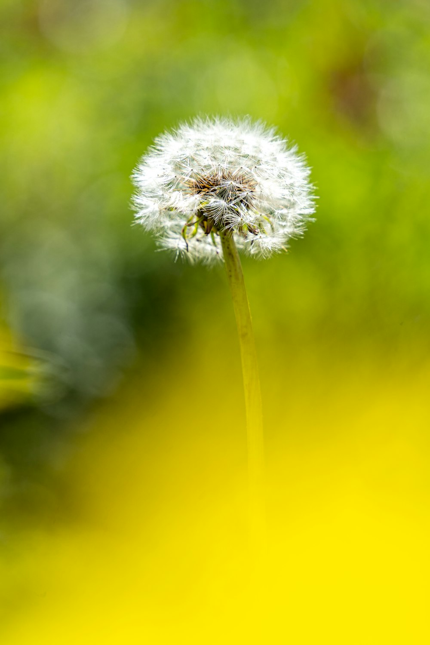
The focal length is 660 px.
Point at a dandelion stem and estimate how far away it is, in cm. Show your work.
Pixel: (250, 396)
Opposite edges: (230, 233), (261, 561)
Apparent span = √((261 - 230)² + (561 - 233)²) = 329 px
Actual span ≈ 6.7 cm
Depth = focal length × actual span / apparent span = 660 × 6.7 / 329 = 13.4 cm
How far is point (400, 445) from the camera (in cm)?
17.2
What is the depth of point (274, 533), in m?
0.135
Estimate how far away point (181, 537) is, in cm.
14.4
